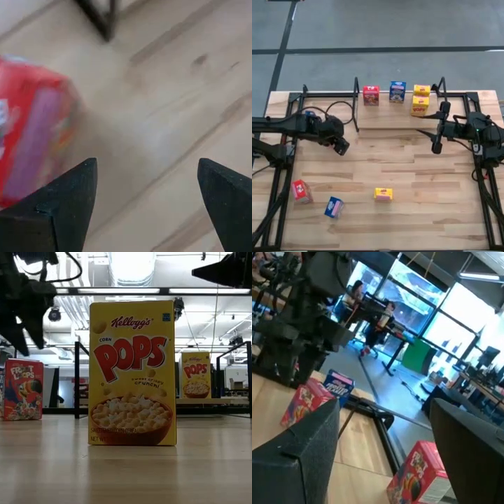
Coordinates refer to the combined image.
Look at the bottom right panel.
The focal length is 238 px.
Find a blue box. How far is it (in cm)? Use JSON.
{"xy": [336, 383], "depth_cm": 59.1}
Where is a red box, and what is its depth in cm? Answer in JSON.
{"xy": [307, 401], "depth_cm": 47.6}
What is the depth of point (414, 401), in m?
4.05
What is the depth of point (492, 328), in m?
4.76
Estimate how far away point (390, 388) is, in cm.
406.6
